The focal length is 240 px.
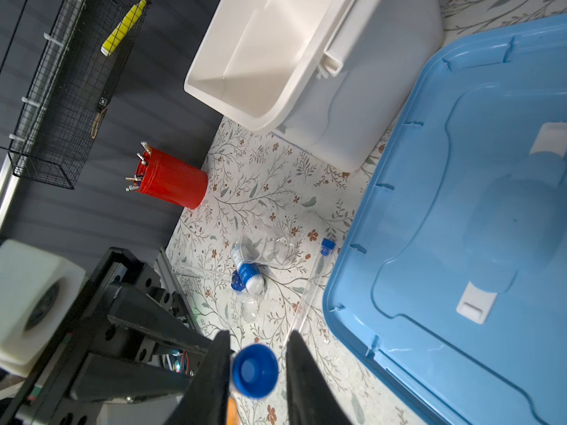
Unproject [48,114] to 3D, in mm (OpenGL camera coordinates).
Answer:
(-492, 191, -443)

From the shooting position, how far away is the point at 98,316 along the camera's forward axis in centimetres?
13.2

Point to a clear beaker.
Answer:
[269, 245]

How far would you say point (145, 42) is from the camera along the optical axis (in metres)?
0.53

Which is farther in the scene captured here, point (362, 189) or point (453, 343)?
point (362, 189)

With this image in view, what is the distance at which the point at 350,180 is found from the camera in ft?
1.10

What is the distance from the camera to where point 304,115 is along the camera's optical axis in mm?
217

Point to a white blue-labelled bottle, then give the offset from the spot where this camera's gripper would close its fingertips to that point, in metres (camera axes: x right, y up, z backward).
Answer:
(246, 273), offset (-0.050, -0.043, -0.285)

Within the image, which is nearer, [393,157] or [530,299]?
[530,299]

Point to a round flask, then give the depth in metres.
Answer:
(248, 310), 0.397 metres

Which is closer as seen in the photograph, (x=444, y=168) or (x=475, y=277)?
(x=475, y=277)

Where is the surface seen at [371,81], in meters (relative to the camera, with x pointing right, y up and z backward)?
(0.090, 0.127, -0.256)

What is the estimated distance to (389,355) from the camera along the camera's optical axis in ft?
0.81

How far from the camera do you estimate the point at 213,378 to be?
0.07m

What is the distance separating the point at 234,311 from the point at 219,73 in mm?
411

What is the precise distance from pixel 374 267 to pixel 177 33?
668mm

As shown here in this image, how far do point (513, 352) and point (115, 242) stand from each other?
2.546ft

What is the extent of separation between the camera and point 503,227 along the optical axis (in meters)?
0.22

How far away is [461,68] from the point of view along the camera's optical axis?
276 millimetres

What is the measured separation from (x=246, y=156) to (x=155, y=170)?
21.1cm
